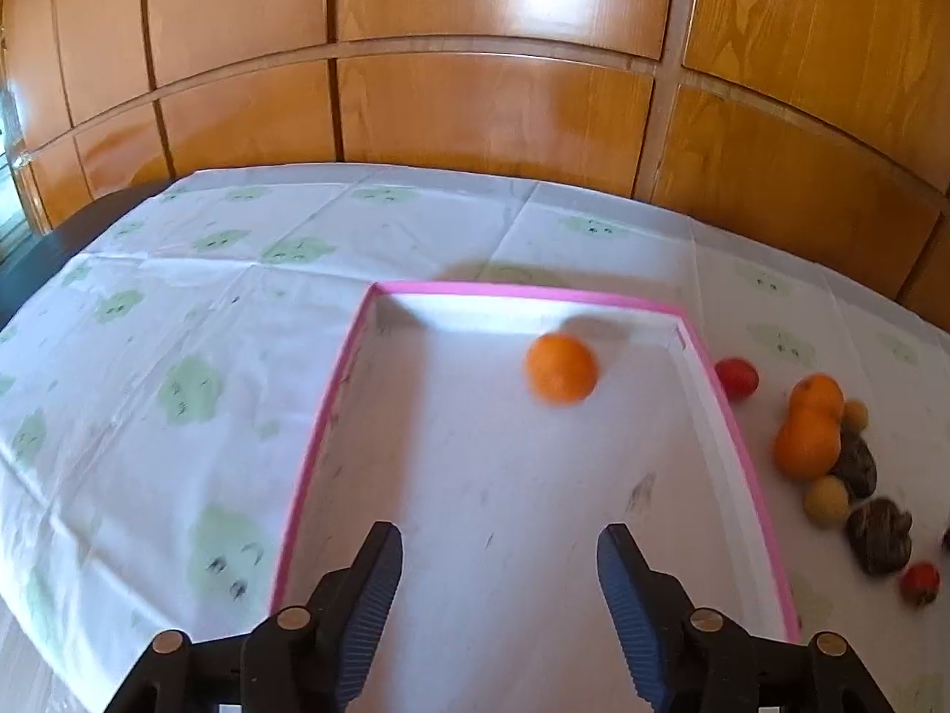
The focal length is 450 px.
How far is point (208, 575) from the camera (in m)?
0.154
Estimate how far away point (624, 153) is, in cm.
40.7
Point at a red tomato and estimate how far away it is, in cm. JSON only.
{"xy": [737, 374], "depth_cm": 23.5}
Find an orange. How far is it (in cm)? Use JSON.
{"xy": [559, 364], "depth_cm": 21.8}
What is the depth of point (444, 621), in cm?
15.3
